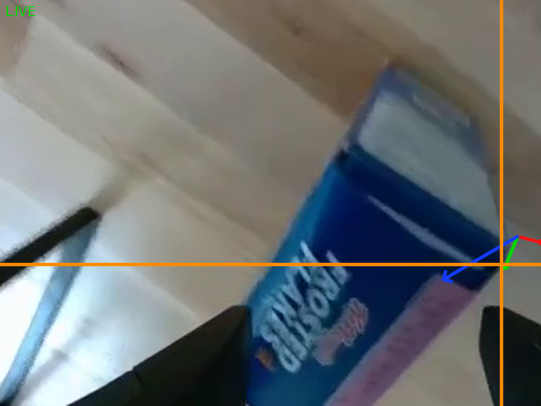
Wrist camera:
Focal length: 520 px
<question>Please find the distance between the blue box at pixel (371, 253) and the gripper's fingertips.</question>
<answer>18 mm</answer>
